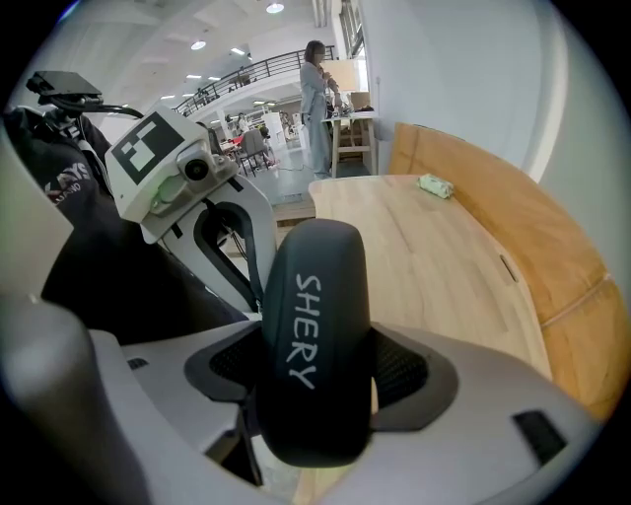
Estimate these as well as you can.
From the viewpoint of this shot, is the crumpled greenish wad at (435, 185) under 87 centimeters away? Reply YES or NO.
YES.
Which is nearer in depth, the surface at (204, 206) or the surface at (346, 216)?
The surface at (204, 206).
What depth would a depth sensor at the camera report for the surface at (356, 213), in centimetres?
54.5 centimeters.
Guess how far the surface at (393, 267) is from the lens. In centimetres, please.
37.4 centimeters.
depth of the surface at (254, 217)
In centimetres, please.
12.2 centimeters.
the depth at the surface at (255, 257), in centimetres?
11.4 centimeters.
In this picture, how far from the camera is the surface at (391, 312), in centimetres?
30.2 centimeters.
